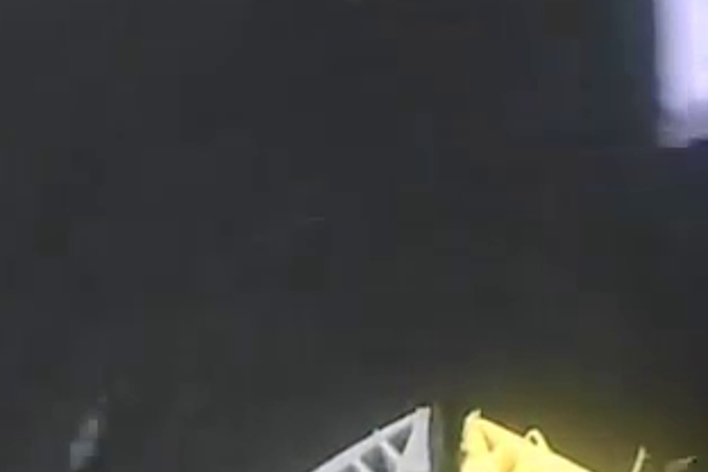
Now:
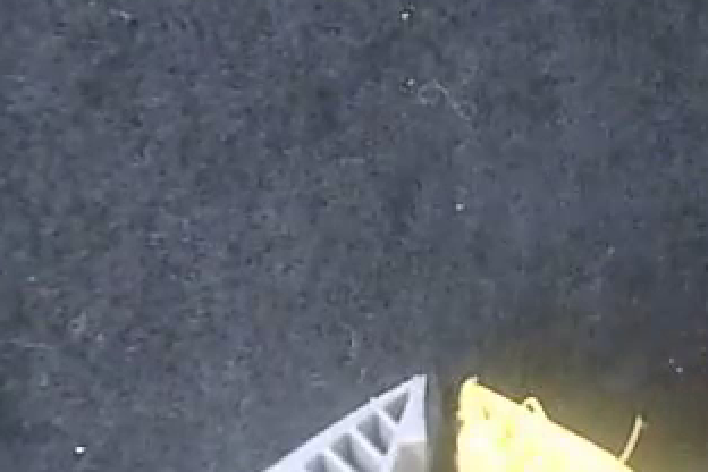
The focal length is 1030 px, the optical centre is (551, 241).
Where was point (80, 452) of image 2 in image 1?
out of view
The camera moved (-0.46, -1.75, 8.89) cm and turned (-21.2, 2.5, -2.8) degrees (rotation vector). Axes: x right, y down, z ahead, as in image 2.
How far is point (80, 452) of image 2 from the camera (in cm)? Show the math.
In image 1: out of view, so can't triangulate
Depth by eye: about 14.1 cm
